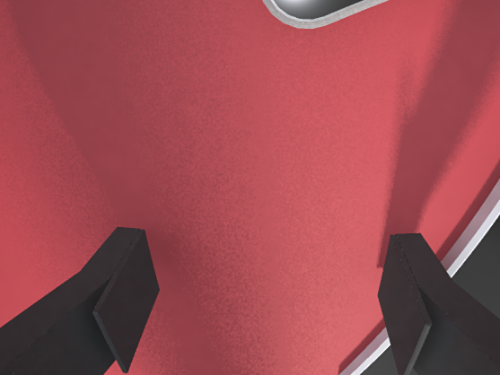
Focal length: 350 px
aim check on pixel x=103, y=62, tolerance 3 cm no
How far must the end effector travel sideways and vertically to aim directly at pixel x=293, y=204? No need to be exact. Go 1 cm right and 2 cm up.
